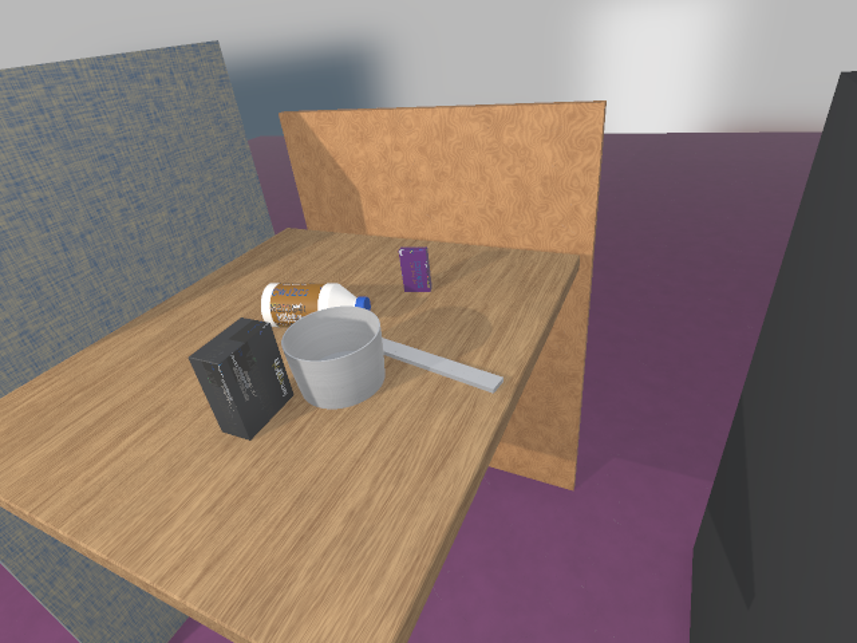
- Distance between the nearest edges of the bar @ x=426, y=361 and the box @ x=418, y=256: 0.132 m
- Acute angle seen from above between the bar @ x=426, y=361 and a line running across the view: 35°
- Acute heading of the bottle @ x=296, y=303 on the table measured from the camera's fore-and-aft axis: 74°
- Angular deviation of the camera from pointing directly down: 58°
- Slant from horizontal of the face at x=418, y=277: 90°
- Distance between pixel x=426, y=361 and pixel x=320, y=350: 0.146 m
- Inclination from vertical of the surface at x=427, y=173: 0°
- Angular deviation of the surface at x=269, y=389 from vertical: 0°
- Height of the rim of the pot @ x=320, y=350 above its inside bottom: 0.068 m
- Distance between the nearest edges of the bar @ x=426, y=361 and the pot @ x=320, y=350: 0.013 m
